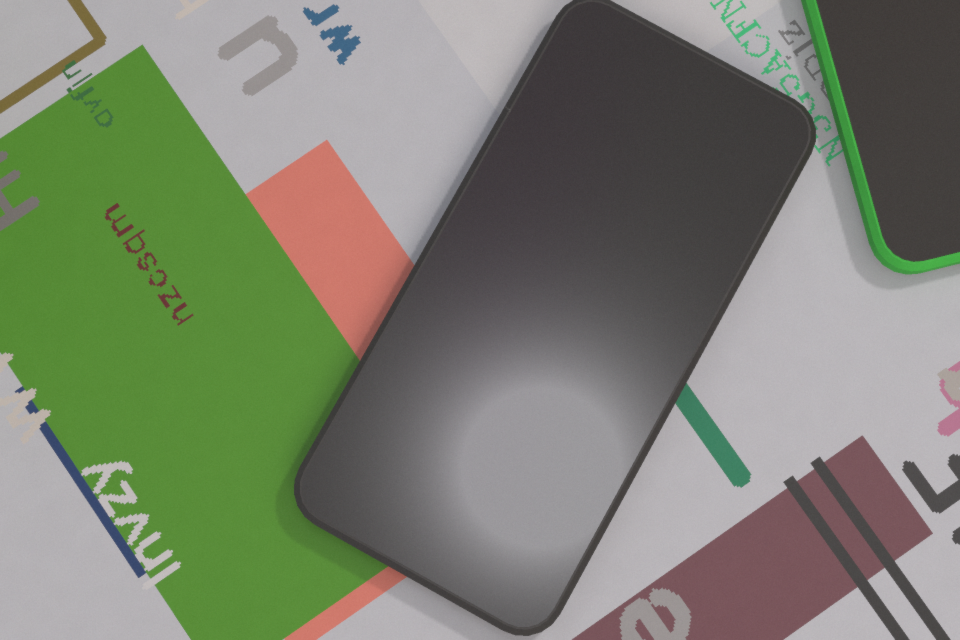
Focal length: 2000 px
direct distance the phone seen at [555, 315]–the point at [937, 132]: 101 mm
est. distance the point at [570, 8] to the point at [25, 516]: 177 mm
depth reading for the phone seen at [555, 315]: 469 mm
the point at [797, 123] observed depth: 475 mm
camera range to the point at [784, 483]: 472 mm
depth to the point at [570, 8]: 479 mm
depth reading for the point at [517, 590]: 460 mm
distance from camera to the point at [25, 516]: 470 mm
